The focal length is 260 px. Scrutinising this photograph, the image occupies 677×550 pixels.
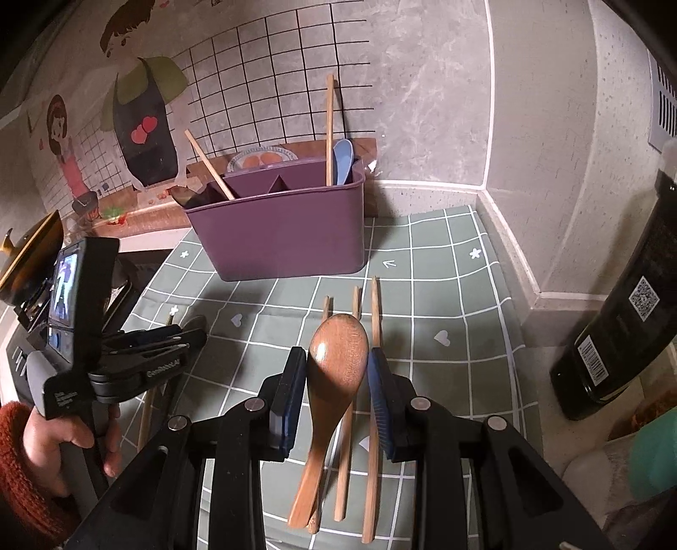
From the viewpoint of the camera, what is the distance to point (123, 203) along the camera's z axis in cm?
42.4

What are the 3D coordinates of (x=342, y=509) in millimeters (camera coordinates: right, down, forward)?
(4, 145, 124)

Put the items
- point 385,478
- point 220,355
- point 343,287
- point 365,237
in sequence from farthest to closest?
point 365,237 → point 343,287 → point 220,355 → point 385,478

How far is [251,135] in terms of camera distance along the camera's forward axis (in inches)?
12.02

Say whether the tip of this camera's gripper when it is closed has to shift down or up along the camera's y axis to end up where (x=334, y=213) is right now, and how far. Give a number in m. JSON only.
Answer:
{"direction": "up", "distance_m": 0.104}

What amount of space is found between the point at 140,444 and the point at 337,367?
21.2 centimetres

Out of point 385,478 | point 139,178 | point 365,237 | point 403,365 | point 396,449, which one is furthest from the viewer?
point 139,178

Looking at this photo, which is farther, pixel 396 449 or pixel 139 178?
pixel 139 178

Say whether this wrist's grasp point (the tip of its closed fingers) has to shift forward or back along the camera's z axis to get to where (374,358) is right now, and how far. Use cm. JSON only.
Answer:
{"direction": "back", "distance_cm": 2.2}

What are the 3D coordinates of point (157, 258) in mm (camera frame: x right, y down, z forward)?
(-302, -49, 359)

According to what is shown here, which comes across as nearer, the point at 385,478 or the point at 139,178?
the point at 385,478

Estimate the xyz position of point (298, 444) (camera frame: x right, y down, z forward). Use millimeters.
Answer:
(-28, 114, 164)

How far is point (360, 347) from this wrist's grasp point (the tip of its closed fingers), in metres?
0.016

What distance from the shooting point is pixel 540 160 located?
147 millimetres

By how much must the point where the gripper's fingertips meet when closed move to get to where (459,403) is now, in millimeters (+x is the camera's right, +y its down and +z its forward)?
(91, 52, 39)

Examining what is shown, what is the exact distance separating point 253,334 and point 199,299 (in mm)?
102

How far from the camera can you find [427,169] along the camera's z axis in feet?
0.990

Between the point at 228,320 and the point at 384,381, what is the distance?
8.31 inches

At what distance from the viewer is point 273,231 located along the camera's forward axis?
246mm

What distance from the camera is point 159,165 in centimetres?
35.1

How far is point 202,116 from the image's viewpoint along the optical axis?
0.285m

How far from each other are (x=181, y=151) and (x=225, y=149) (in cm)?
9.1

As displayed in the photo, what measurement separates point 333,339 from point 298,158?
0.959ft

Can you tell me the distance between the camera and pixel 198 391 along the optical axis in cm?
19.9

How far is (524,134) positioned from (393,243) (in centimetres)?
20.2

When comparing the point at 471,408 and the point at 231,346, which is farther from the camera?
the point at 231,346

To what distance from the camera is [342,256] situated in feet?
0.884
